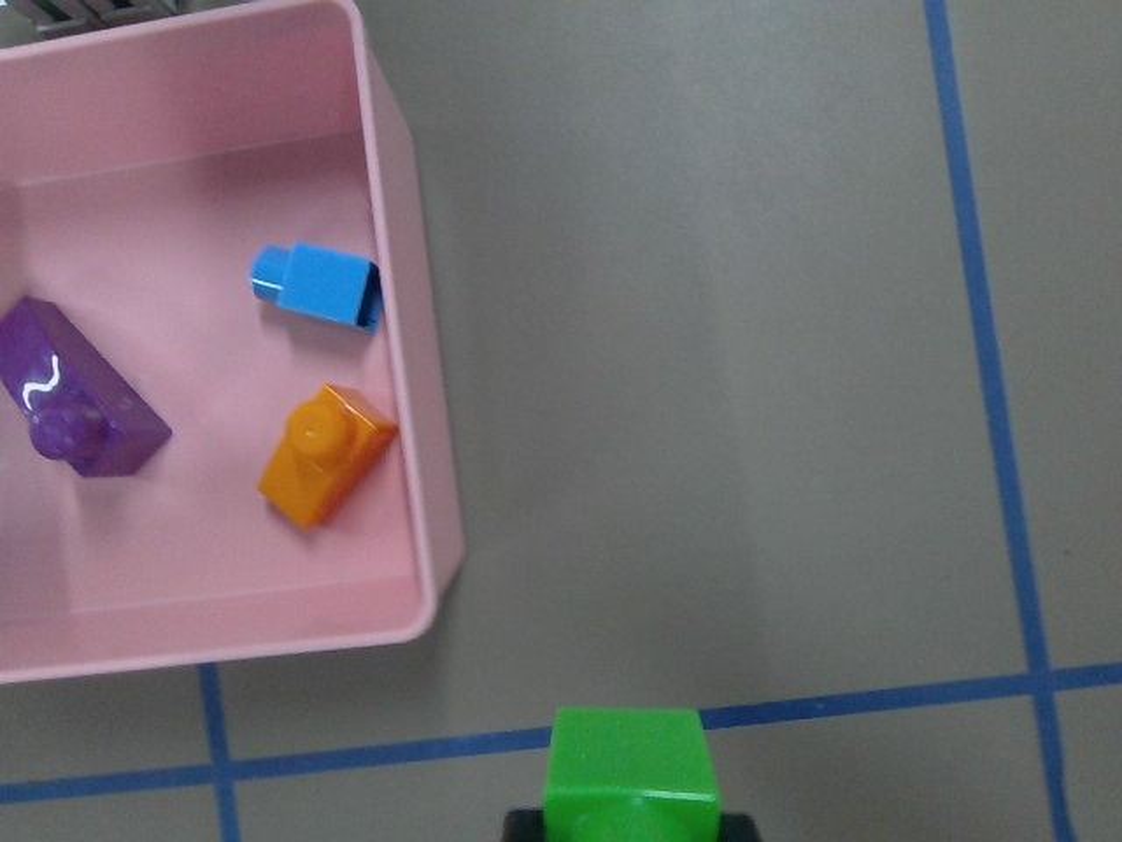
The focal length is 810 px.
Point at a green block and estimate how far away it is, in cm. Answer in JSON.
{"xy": [633, 779], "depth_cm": 15.0}
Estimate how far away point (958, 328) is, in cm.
37.8
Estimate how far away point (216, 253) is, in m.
0.410
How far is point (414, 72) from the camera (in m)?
0.405
